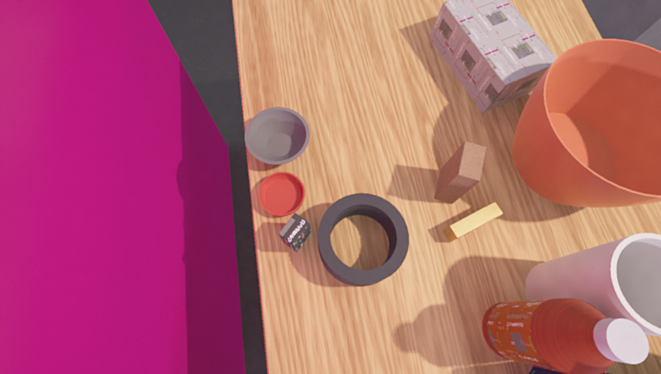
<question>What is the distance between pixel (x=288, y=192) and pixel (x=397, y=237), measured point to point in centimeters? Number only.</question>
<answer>15</answer>
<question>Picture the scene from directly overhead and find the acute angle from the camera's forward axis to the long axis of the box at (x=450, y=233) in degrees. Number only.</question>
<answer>59</answer>
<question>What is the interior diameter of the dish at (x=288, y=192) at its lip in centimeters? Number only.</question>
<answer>6</answer>
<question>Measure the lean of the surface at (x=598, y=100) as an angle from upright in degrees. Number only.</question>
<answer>17</answer>
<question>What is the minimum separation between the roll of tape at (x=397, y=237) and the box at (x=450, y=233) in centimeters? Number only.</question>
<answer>6</answer>
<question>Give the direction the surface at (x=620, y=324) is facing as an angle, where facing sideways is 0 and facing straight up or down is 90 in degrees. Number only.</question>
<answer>90</answer>
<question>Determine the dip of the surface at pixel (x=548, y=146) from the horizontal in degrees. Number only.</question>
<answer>84</answer>
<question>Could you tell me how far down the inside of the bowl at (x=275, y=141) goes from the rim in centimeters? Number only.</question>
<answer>3</answer>
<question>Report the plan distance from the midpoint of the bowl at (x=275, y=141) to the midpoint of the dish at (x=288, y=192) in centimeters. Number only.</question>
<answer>8</answer>
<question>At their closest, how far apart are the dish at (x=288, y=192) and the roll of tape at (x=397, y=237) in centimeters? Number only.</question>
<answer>3</answer>
